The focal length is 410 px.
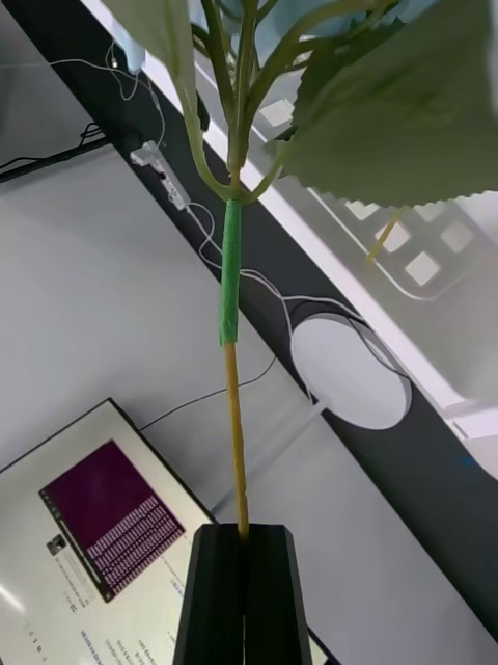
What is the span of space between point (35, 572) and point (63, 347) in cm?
77.4

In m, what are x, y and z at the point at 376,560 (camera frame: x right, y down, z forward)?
(0.580, 1.022, 1.809)

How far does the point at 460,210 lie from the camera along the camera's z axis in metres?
0.26

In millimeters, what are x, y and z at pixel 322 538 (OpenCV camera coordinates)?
(328, 895, 1759)

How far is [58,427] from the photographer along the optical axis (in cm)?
149.0

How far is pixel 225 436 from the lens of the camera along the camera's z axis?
5.424ft

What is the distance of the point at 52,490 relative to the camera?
130.8cm

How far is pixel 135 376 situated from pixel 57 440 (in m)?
0.37

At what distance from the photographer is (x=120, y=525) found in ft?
4.09

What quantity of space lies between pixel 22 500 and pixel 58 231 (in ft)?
3.52

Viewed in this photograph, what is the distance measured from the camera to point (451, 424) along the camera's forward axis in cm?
21.8

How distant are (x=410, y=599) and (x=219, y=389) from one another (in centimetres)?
127.6

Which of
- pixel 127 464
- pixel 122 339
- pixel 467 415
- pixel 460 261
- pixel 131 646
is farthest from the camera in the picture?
pixel 122 339

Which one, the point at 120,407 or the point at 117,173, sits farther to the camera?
the point at 117,173

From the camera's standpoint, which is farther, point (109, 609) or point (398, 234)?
point (109, 609)

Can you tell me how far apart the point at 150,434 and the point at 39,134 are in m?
1.40

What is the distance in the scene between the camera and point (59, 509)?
4.177 ft

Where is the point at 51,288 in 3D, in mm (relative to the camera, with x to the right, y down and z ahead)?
(-794, -181, 1648)

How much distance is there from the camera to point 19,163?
1.71 metres

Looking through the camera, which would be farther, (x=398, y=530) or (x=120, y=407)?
(x=398, y=530)

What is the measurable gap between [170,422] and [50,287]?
735mm

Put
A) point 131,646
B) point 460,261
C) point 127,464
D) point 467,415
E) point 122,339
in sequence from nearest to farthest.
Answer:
point 467,415
point 460,261
point 131,646
point 127,464
point 122,339

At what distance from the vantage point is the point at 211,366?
1.74 meters
